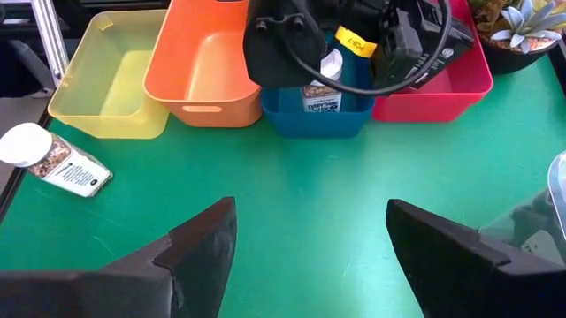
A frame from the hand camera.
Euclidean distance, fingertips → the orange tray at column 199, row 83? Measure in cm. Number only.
37.8

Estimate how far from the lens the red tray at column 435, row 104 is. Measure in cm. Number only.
33.0

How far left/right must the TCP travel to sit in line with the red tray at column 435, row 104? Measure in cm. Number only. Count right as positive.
+16.2

